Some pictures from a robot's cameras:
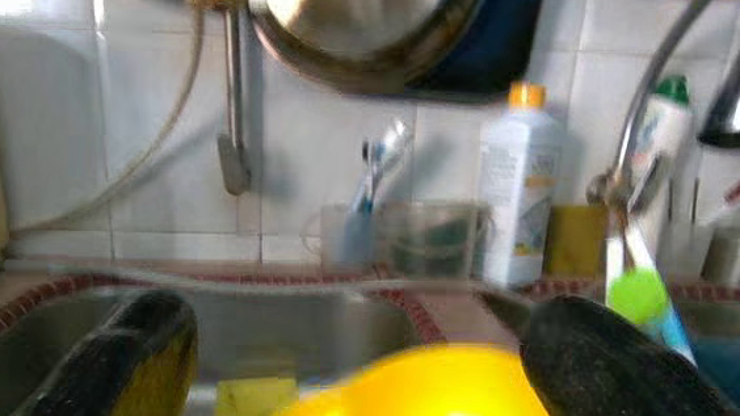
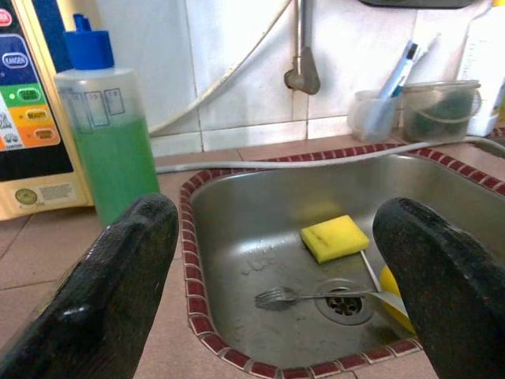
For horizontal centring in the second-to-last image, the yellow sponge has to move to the right.
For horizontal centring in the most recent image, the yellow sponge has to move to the left.
